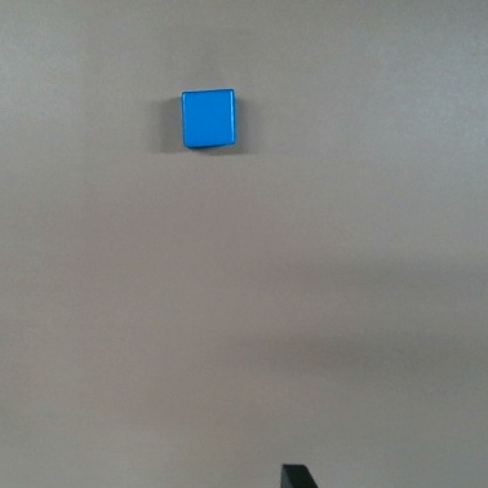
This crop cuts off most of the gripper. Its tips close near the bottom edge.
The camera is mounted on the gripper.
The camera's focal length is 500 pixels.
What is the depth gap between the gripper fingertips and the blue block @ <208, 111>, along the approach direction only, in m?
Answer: 0.33 m
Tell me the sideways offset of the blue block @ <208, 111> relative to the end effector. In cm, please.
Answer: 5 cm right
